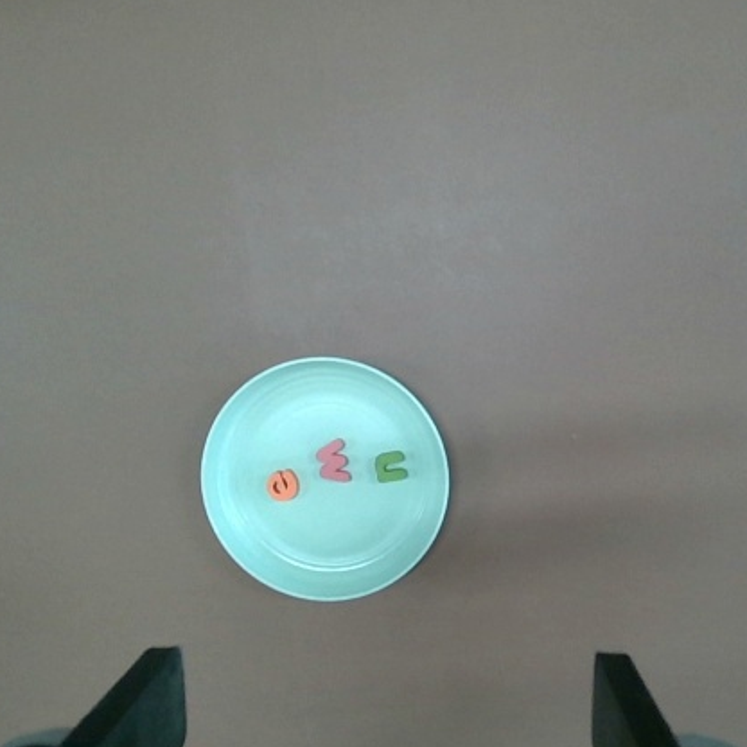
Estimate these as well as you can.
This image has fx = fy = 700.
Question: If I wanted my jaws lined up with the blue plate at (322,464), how far would I slide sideways? Roughly is fine. Reply in plain English.
Answer: The sideways correction needed to align the end effector with the blue plate is 83 mm left.

Question: How far forward of the tool tip is the blue plate, along the tool axis? Roughly is fine. Reply in plain English.
Answer: Measured along the approach axis, the fingertips are short of the blue plate by 408 mm.

